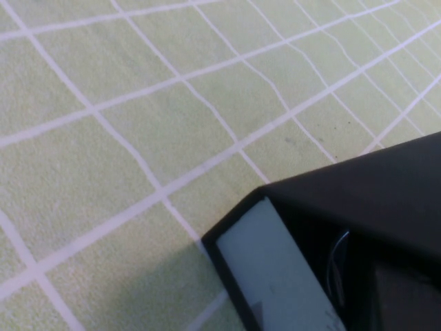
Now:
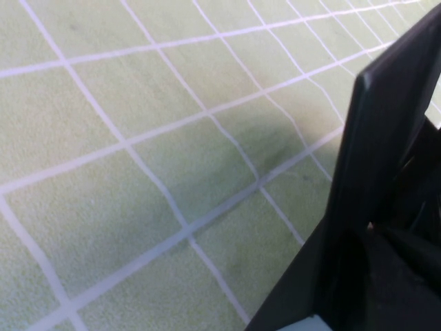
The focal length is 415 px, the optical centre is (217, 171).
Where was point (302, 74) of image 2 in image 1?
[281, 39]
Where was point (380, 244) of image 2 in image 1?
on the gripper
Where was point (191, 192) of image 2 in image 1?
[164, 156]
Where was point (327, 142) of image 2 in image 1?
[310, 105]
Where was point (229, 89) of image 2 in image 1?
[204, 56]
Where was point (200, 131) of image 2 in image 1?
[174, 96]
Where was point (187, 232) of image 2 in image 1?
[162, 194]
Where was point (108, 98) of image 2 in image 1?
[73, 65]
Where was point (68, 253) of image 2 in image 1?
[33, 216]
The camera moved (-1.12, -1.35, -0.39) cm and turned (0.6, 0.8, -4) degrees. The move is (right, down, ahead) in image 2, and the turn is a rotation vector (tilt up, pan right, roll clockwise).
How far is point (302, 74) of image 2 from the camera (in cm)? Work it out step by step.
Same point in image 1: (281, 39)
Lens distortion: small
With the camera's turn undone = (281, 39) rotated by (-0.6, -0.8, 4) degrees = (284, 49)
Shift in y = 49 − 74 = -25 px
Pixels from centre = 49 − 171 = -122 px
Depth = (focal length × move down − pixels from centre × move ahead) / shift = (415 × (-1.35) − (-122) × (-0.39)) / (-25) = (-560.25 − 47.58) / (-25) = -607.83 / (-25) = 24.3 cm
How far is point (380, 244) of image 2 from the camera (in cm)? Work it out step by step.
Same point in image 1: it moves with the camera, so can't triangulate
Estimated depth ≈ 10.4 cm
